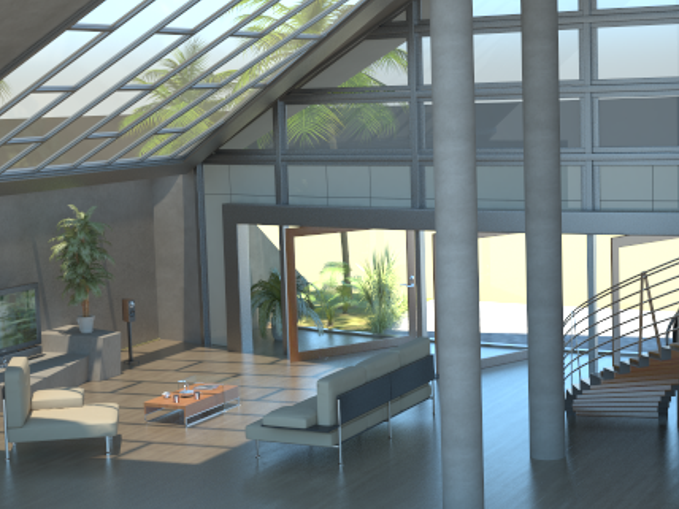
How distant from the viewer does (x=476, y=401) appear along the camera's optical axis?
498 inches

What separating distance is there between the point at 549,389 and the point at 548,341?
0.50m

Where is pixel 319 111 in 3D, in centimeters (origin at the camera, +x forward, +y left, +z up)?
(2044, 29, 208)

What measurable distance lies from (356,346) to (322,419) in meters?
6.43

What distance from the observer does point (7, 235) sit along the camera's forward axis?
1971cm

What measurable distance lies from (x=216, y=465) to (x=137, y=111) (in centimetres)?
519

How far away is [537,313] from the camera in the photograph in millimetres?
14609

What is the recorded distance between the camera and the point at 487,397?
1786 cm

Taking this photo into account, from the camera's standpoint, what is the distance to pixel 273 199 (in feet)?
69.4

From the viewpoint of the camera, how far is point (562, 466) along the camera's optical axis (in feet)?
47.5

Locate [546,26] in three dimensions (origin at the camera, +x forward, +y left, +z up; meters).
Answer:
(14.24, -2.11, 2.33)

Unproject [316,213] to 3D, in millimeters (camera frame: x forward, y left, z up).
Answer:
(20301, 329, 596)

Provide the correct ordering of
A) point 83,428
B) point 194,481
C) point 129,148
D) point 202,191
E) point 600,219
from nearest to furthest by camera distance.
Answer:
point 194,481 → point 83,428 → point 600,219 → point 129,148 → point 202,191

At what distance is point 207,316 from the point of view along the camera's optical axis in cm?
2235

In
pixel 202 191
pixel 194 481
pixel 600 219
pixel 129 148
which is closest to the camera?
pixel 194 481

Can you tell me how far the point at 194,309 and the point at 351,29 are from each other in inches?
232

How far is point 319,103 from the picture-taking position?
20.4 metres

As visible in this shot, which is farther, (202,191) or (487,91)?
(202,191)

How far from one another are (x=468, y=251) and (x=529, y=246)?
7.55 ft

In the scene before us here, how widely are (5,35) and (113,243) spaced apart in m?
8.43

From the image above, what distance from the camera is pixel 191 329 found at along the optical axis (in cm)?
2256

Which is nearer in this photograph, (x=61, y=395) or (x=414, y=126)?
(x=61, y=395)
